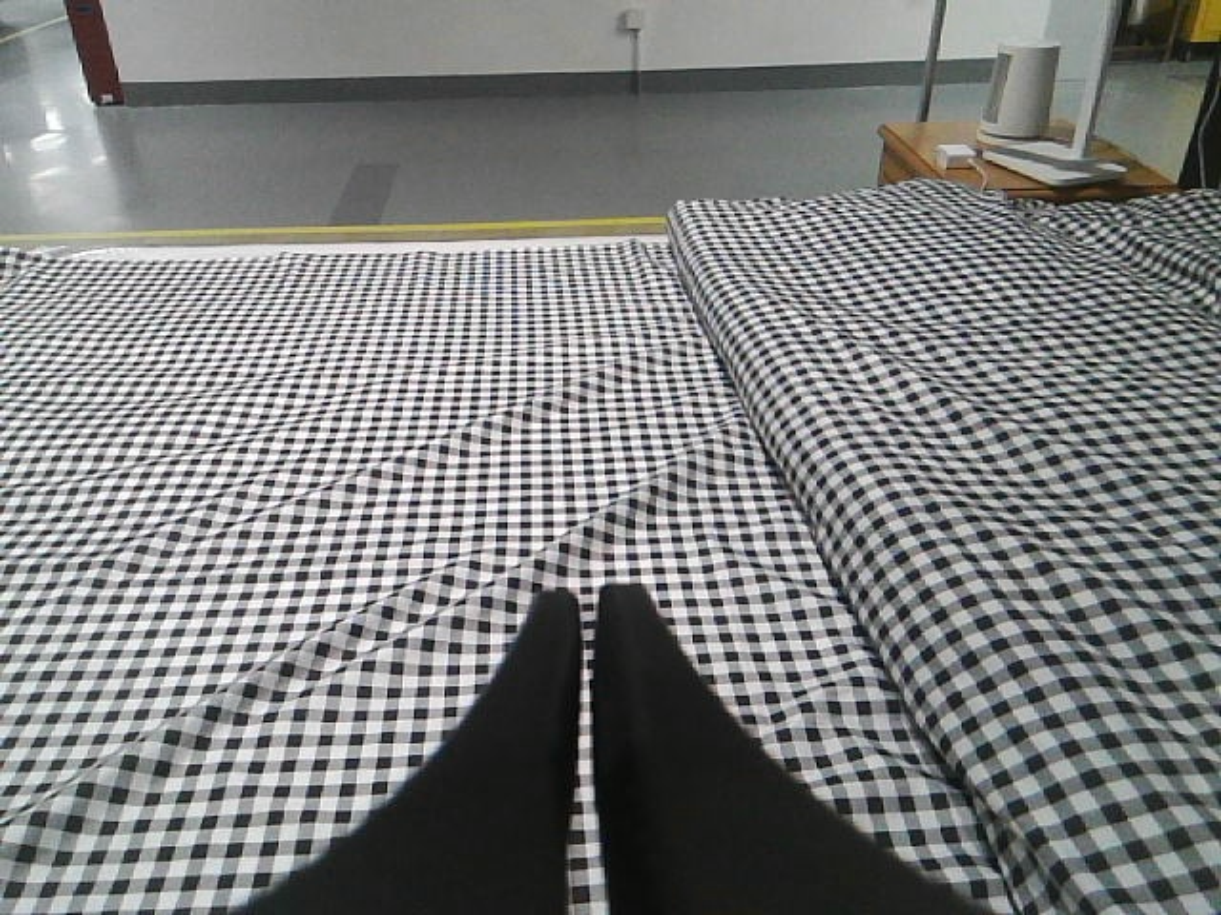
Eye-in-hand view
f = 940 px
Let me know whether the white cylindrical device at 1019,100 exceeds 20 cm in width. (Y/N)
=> N
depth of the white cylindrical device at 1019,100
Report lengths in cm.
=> 183
